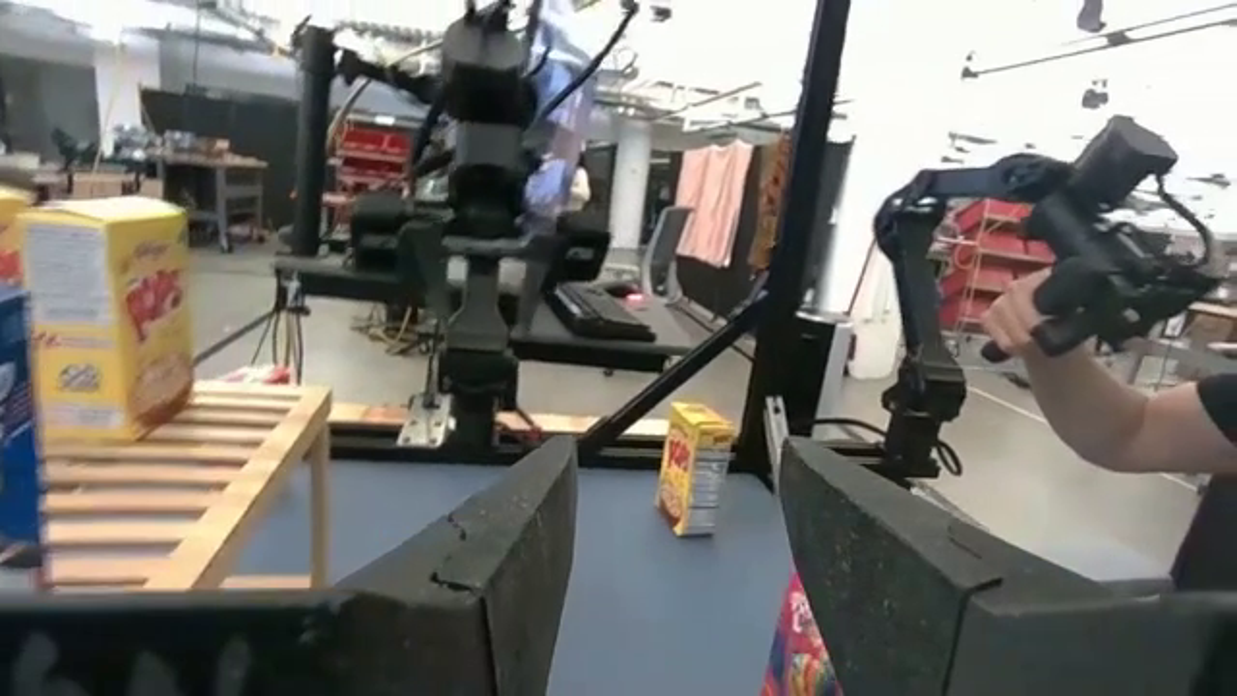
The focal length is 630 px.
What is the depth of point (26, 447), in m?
0.166
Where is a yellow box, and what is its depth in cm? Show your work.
Location: (692, 455)
Opposite edges: (683, 533), (705, 406)
Size in the image = sqrt((705 - 683)^2 + (533 - 406)^2) = 129 px
True size ≈ 13.1 cm
Depth = focal length * true size / size in the image = 630 * 13.1 / 129 = 64.0 cm
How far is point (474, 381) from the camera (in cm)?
72.8
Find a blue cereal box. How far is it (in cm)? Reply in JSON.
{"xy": [20, 432], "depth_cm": 16.3}
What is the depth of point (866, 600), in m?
0.076
